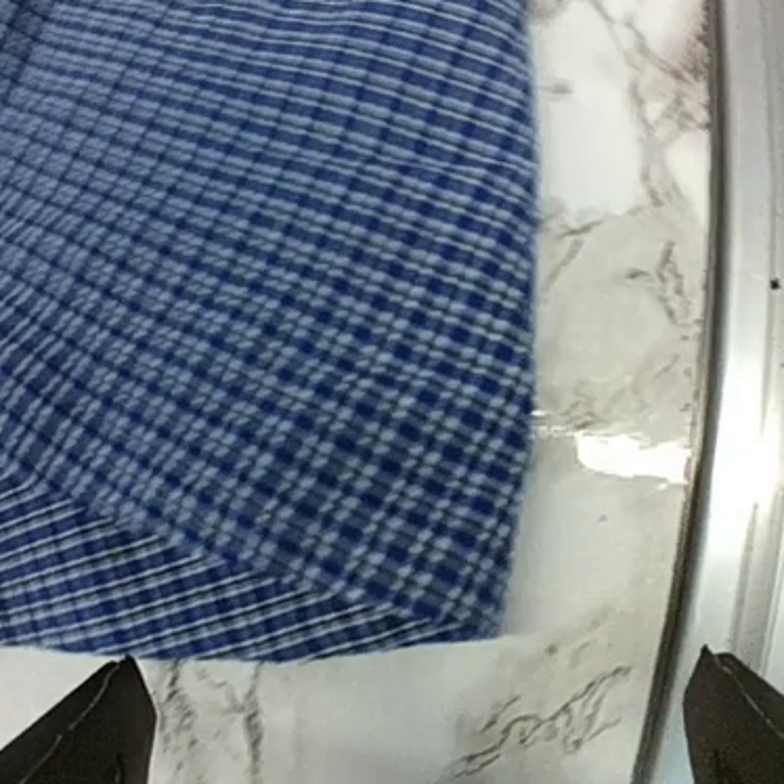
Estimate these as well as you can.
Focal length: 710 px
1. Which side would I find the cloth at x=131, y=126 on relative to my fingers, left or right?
left
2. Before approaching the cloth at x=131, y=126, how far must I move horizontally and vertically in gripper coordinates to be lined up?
left: 2.9 inches, up: 2.6 inches
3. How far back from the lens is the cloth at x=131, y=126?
6.6 inches
